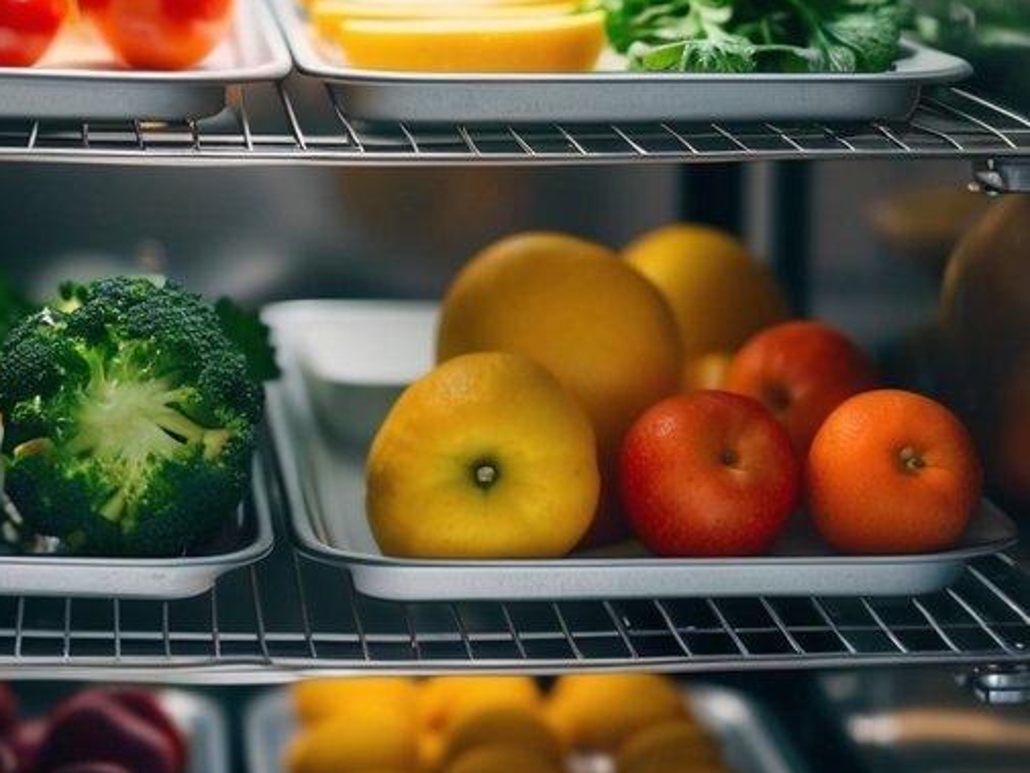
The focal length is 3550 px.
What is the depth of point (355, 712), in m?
1.553
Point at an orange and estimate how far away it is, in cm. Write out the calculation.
Position in the image: (568, 323)
Edges: (464, 268), (680, 382)
Size in the image = sqrt((680 - 464)**2 + (382 - 268)**2) = 244 px
Actual size ~ 9.8 cm
Distance from the camera = focal length * actual size / size in the image = 3550 * 9.8 / 244 = 142.6 cm
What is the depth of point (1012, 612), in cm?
134.5
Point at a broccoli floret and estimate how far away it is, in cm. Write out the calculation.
Position in the image: (125, 419)
Edges: (109, 278), (143, 555)
Size in the image = sqrt((143 - 109)**2 + (555 - 278)**2) = 279 px
Actual size ~ 10.4 cm
Distance from the camera = focal length * actual size / size in the image = 3550 * 10.4 / 279 = 132.3 cm
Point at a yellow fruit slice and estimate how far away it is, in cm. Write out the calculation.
Position in the image: (476, 45)
Edges: (337, 41), (604, 45)
Size in the image = sqrt((604 - 337)**2 + (45 - 41)**2) = 267 px
Actual size ~ 10.0 cm
Distance from the camera = focal length * actual size / size in the image = 3550 * 10.0 / 267 = 133.0 cm
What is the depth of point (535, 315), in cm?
141.7
